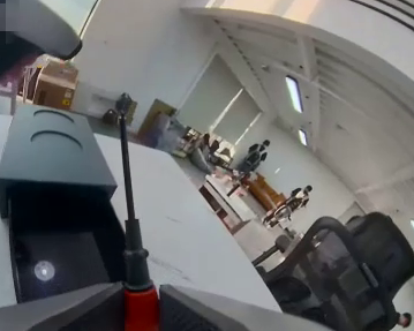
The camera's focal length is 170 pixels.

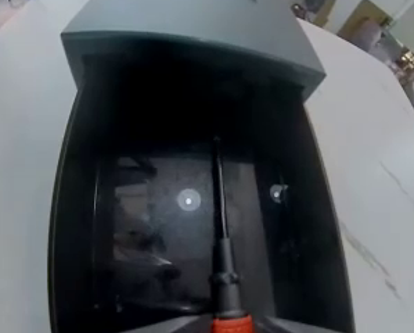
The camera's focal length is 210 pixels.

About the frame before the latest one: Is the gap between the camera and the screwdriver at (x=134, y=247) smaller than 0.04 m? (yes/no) No
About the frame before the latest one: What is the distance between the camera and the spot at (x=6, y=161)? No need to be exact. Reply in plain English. It's 0.1 m away.
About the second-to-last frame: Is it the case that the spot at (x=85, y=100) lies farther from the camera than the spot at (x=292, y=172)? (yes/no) No
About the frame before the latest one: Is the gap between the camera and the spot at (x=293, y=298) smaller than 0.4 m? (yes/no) No
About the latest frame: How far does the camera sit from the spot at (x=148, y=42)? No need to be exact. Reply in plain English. Somewhere near 0.1 m.
